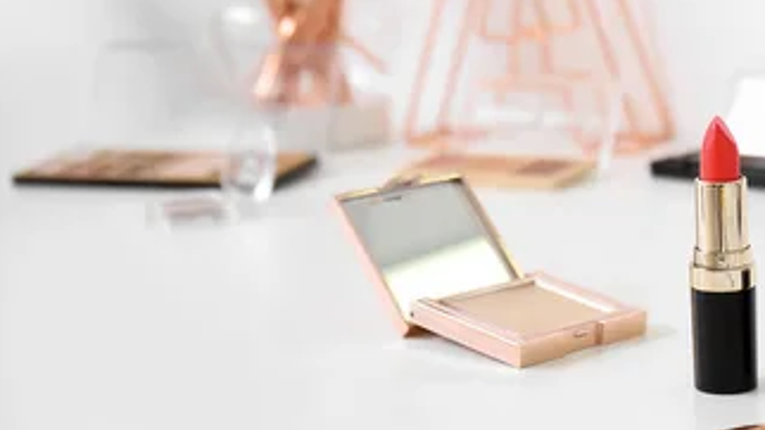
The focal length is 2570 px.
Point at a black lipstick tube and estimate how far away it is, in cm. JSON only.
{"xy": [723, 291], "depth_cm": 75.2}
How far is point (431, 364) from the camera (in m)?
0.794
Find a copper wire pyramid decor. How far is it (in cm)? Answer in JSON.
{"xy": [535, 10], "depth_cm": 115.3}
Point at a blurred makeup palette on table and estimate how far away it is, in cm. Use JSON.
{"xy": [148, 169], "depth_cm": 107.5}
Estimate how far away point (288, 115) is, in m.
1.117
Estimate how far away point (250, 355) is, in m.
0.806
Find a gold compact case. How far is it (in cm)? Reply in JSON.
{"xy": [471, 276], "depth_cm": 83.9}
